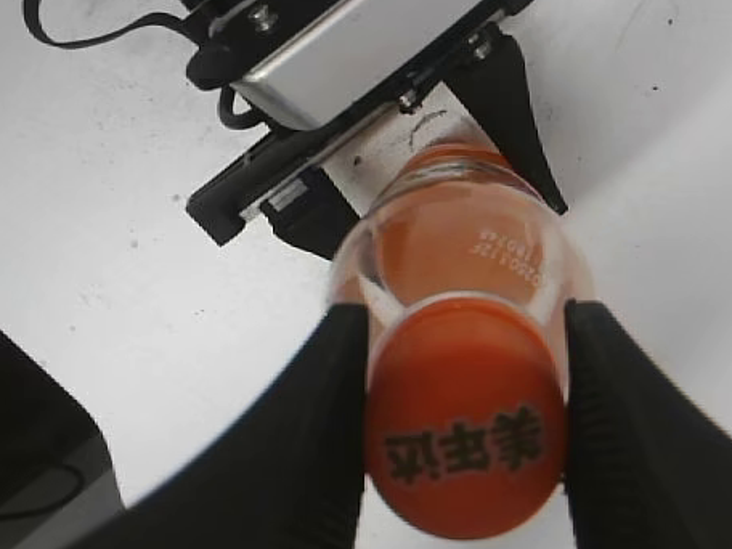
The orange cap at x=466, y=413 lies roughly 17 millimeters from the fingertips.
